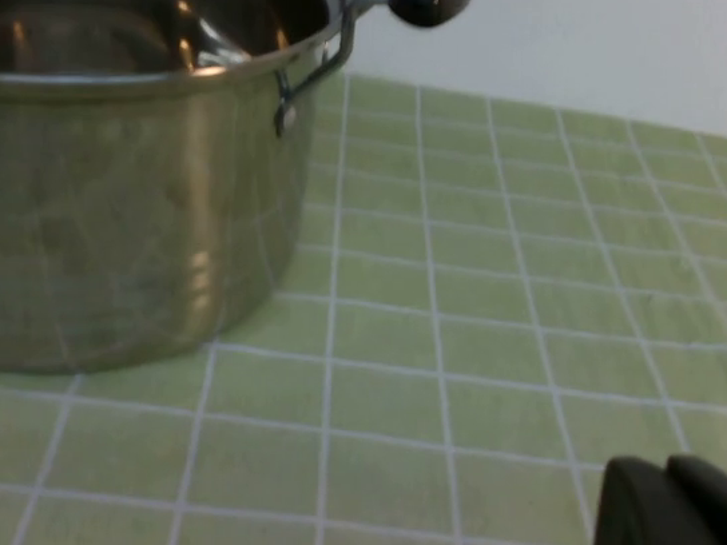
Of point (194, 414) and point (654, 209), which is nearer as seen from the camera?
point (194, 414)

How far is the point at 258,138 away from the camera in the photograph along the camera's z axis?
308 mm

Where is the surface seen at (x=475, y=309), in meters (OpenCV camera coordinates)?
(0.055, 0.018, 0.405)

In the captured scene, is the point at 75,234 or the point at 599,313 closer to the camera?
the point at 75,234

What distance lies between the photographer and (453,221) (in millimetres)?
465

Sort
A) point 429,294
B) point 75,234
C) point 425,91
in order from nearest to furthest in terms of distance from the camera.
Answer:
point 75,234, point 429,294, point 425,91

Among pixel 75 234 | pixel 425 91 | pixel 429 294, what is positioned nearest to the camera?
pixel 75 234

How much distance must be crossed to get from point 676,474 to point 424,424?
0.233m

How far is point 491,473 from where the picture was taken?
0.325m

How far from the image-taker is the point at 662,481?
0.349 feet

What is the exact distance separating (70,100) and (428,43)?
37.6 centimetres

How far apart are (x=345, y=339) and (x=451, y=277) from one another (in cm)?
7.9

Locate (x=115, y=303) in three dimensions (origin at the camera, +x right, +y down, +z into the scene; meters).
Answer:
(-0.097, 0.012, 0.315)

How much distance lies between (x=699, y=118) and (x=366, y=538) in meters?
0.453

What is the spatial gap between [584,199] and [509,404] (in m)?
0.195

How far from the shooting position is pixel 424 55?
1.924 ft

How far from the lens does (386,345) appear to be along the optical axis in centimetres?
37.4

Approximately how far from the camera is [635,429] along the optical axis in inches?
14.00

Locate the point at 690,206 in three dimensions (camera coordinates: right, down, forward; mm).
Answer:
(204, -41, 519)

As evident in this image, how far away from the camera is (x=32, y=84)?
245 millimetres

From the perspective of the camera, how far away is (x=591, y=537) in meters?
0.314

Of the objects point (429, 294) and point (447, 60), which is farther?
point (447, 60)

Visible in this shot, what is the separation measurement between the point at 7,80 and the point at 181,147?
5.8cm
